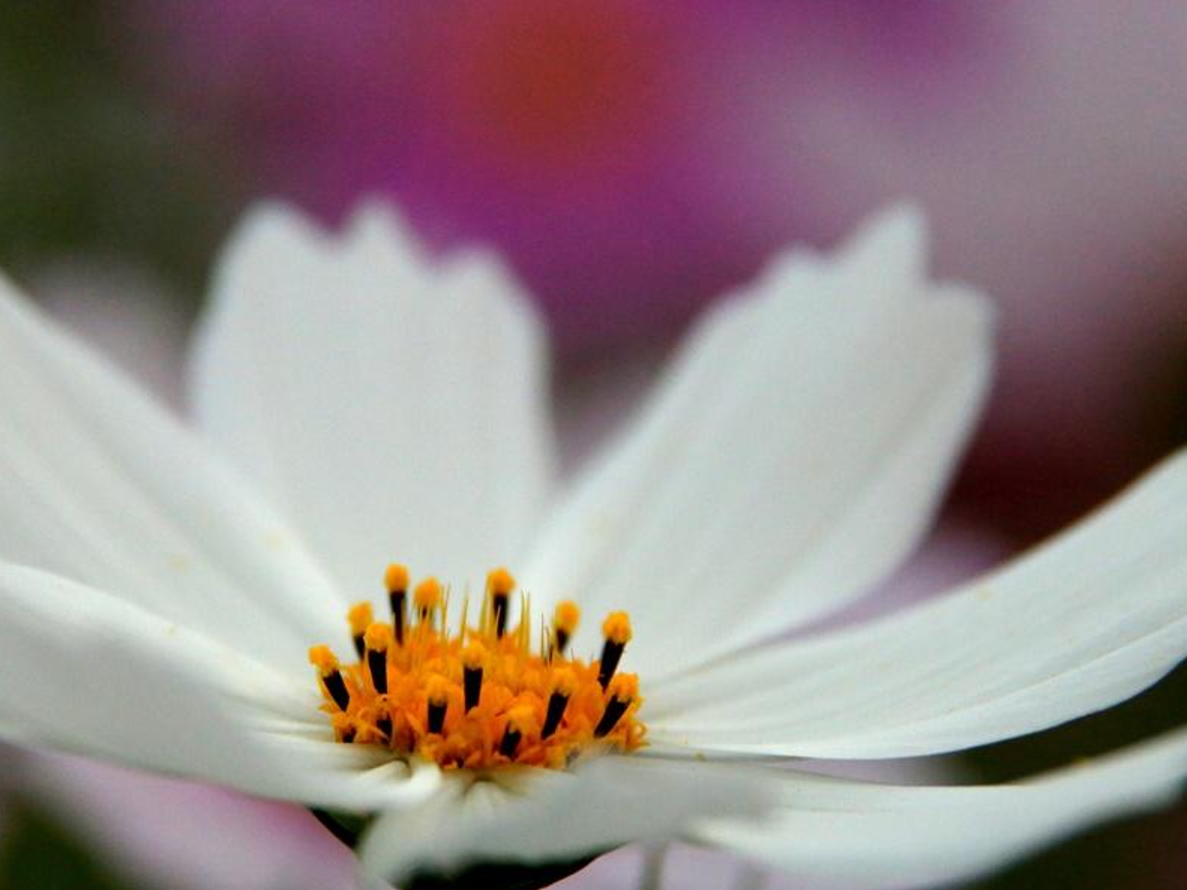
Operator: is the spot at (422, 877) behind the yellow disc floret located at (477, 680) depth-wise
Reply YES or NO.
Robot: NO
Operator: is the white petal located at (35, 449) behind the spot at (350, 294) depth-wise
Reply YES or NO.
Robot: NO
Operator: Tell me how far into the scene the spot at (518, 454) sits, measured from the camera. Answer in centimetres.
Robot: around 15.3 cm
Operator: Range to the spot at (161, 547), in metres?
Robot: around 0.135 m
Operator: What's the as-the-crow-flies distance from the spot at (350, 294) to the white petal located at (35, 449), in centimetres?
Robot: around 3.2 cm
